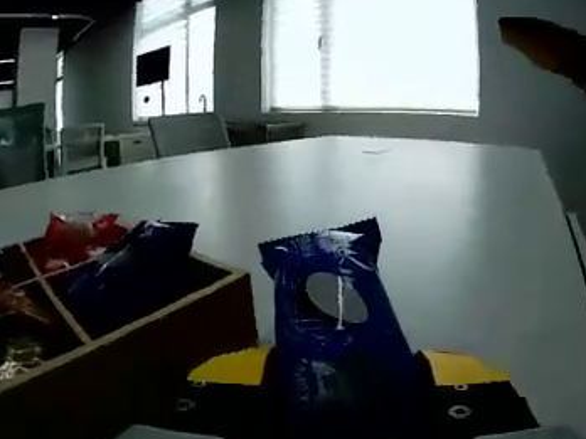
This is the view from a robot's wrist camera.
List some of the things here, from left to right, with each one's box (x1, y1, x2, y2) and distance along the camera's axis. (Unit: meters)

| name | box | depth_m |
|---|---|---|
| red snack packet | [32, 214, 128, 272] | 0.219 |
| black monitor | [136, 47, 170, 87] | 3.072 |

